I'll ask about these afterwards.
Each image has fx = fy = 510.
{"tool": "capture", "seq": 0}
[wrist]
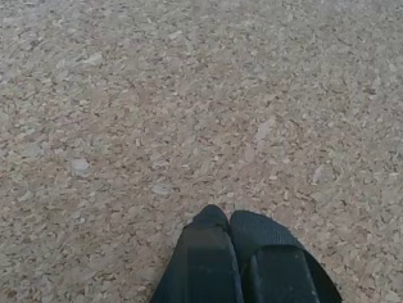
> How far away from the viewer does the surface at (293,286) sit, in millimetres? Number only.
70
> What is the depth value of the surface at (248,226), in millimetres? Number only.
93
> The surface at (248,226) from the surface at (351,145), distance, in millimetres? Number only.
48
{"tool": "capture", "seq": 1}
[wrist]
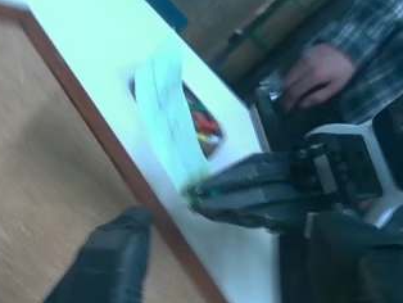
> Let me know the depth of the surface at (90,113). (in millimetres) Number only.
310
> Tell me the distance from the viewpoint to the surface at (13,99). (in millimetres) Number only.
253
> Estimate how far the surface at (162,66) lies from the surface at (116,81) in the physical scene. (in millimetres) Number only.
173
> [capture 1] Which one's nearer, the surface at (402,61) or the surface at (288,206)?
surface at (288,206)
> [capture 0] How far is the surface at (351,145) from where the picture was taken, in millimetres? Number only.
128
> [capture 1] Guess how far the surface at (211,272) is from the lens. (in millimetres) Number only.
321
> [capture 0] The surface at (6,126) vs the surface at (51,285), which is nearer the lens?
surface at (51,285)
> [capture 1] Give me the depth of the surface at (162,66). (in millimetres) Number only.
245
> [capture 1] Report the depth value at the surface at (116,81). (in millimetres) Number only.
411
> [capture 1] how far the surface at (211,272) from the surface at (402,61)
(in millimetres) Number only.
667
